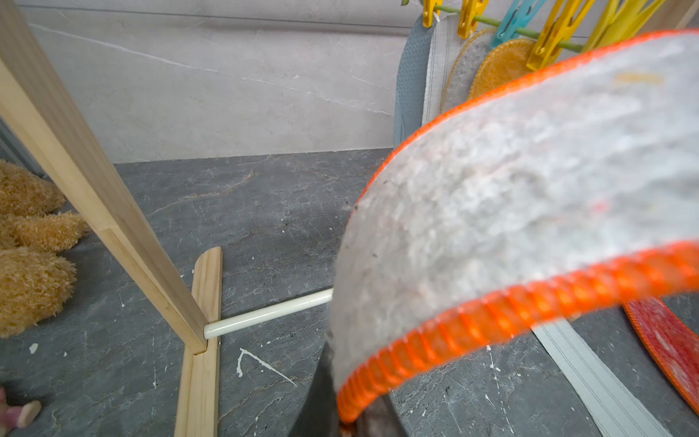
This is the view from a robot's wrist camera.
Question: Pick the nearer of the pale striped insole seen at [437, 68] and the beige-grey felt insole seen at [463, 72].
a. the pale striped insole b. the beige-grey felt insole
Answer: b

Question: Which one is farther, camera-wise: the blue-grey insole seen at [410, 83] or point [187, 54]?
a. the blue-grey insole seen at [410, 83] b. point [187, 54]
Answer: b

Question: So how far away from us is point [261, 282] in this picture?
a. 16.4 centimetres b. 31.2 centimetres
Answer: b

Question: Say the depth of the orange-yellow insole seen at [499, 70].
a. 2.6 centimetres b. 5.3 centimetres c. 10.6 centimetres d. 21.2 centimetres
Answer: d

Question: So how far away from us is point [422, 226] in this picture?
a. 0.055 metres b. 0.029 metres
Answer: a

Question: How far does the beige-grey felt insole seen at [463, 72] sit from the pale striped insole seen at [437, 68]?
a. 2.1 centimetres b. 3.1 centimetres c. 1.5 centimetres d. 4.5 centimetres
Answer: d

